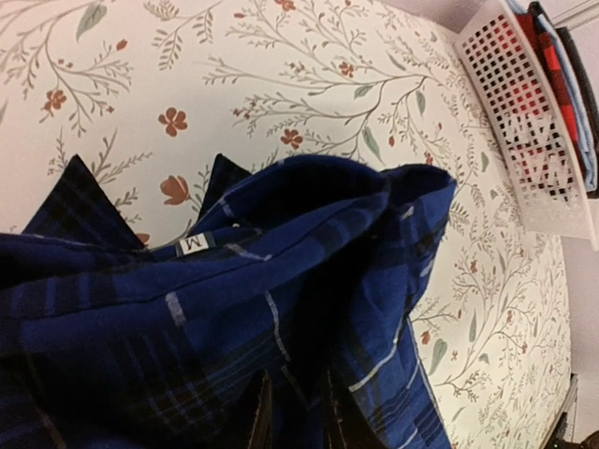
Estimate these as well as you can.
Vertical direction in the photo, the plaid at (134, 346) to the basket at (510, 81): up.
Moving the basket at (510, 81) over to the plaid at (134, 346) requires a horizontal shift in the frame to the left.
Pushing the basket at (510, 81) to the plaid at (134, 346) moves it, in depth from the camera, closer
